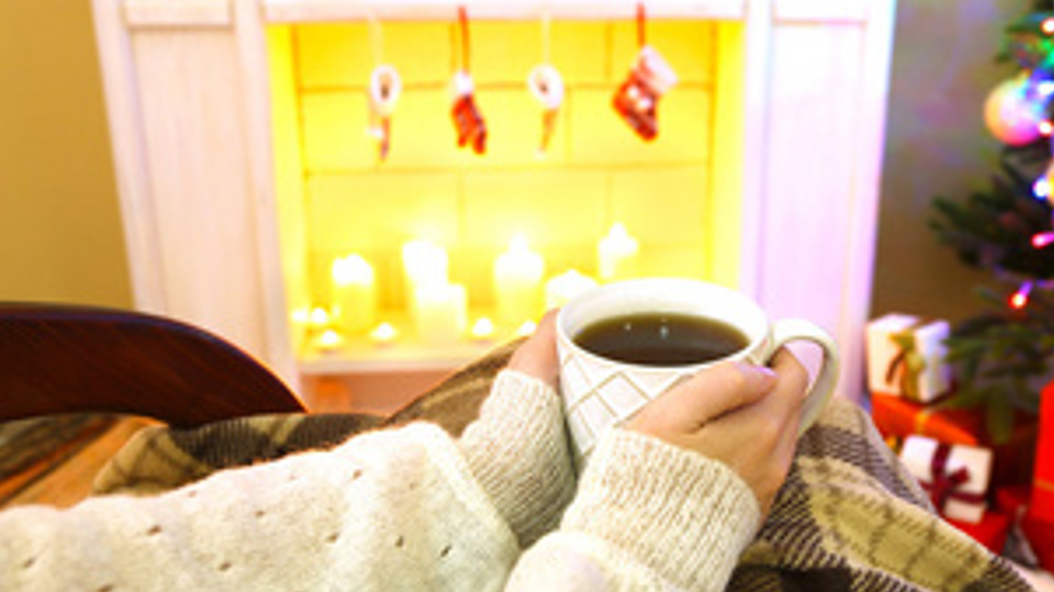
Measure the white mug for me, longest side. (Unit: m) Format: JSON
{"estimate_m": 0.134}
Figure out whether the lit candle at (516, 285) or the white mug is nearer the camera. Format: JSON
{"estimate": "white mug"}
